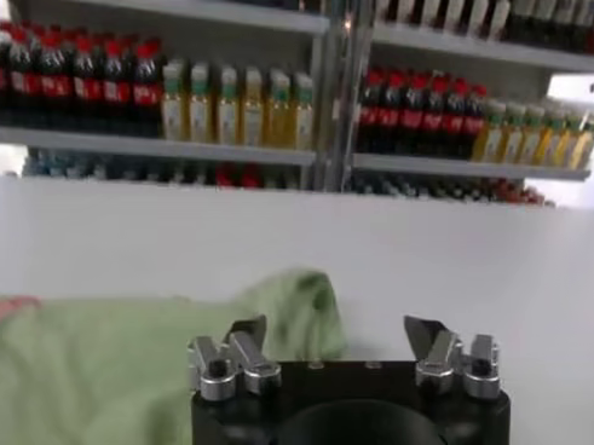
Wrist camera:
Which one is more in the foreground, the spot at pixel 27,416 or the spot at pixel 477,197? The spot at pixel 27,416.
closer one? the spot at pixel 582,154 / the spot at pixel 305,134 The spot at pixel 305,134.
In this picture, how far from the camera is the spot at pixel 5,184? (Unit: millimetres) About 517 mm.
